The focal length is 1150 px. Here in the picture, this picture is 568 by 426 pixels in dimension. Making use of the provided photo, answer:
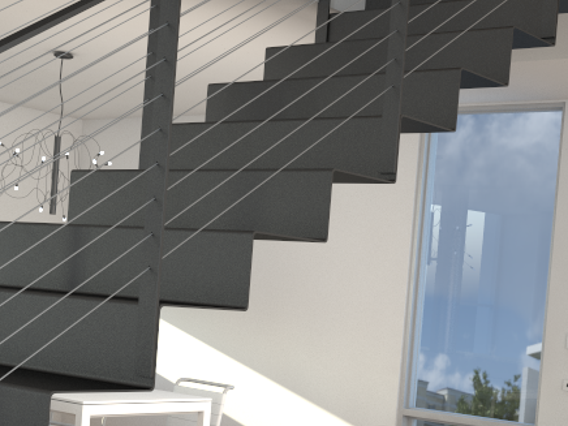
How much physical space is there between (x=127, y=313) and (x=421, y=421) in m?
3.65

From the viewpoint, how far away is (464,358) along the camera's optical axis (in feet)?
18.3

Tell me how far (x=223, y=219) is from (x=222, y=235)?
347 millimetres

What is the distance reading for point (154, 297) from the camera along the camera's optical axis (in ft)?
7.40

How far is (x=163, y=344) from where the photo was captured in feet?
22.5

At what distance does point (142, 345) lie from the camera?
226 centimetres

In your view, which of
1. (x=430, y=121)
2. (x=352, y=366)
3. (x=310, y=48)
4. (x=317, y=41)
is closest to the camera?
(x=430, y=121)

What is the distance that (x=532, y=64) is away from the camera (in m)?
4.64

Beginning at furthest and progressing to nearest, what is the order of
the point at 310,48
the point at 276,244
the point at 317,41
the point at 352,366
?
the point at 276,244 > the point at 352,366 > the point at 317,41 > the point at 310,48

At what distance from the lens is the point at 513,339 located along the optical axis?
17.7 feet

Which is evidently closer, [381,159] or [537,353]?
[381,159]

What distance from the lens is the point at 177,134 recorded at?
11.0 ft

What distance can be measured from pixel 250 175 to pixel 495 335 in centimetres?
295

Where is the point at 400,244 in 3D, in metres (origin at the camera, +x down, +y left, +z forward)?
(0.16, -0.59, 5.81)

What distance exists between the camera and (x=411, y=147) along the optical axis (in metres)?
5.84

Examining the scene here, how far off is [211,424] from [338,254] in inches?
49.1

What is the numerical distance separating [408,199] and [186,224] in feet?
9.84

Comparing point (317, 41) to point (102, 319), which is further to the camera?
point (317, 41)

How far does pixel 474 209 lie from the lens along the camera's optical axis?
18.5 ft

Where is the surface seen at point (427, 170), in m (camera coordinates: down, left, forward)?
(-0.22, -0.72, 5.81)

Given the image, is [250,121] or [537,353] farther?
[537,353]

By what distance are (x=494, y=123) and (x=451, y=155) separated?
0.28m

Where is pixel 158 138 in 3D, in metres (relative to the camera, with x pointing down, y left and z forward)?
(-0.14, 0.24, 2.29)
